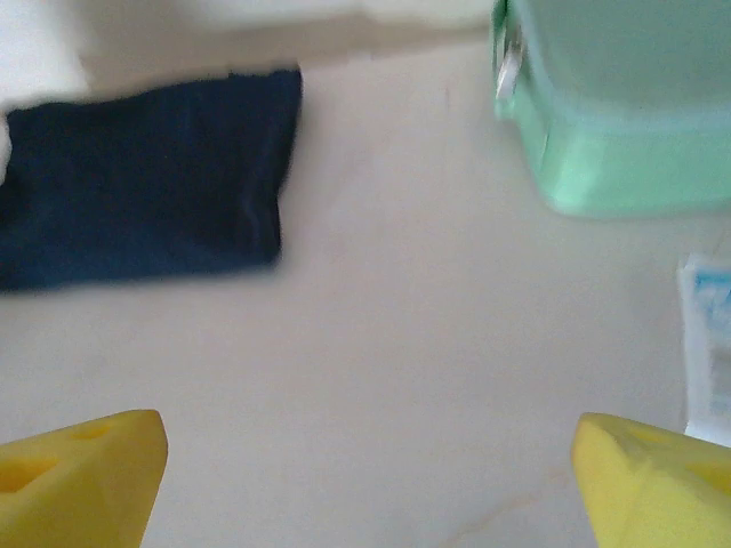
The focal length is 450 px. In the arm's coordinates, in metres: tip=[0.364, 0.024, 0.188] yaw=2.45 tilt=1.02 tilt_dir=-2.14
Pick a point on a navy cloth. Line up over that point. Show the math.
Navy cloth: at (155, 183)
Spot straight below the gripper: (429, 501)
Offset right in the picture ≈ -0.210 m
Offset up in the picture ≈ 0.238 m
Picture right, in the arm's axes = (cos(yaw), sin(yaw)) = (cos(2.45), sin(2.45)) = (-0.770, 0.638)
Picture up, in the arm's axes = (-sin(yaw), cos(yaw)) = (-0.638, -0.770)
Move = offset right * picture right + offset up * picture up = -0.210 * (-0.770, 0.638) + 0.238 * (-0.638, -0.770) = (0.010, -0.317) m
New position = tip + move = (0.364, 0.024) + (0.010, -0.317) = (0.374, -0.293) m
Length of the move = sqrt(0.010^2 + (-0.317)^2) = 0.317 m
Lined up already (within 0.02 m)? 0.317 >= 0.02, so no
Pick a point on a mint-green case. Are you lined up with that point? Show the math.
Mint-green case: at (612, 88)
Spot straight below the gripper: (429, 501)
Offset right in the picture ≈ 0.117 m
Offset up in the picture ≈ 0.189 m
Picture right, in the arm's axes = (cos(yaw), sin(yaw)) = (cos(2.45), sin(2.45)) = (-0.770, 0.638)
Picture up, in the arm's axes = (-sin(yaw), cos(yaw)) = (-0.638, -0.770)
Move = offset right * picture right + offset up * picture up = 0.117 * (-0.770, 0.638) + 0.189 * (-0.638, -0.770) = (-0.211, -0.071) m
New position = tip + move = (0.364, 0.024) + (-0.211, -0.071) = (0.153, -0.047) m
Length of the move = sqrt((-0.211)^2 + (-0.071)^2) = 0.223 m
Lined up (within 0.02 m)? 0.223 >= 0.02, so no
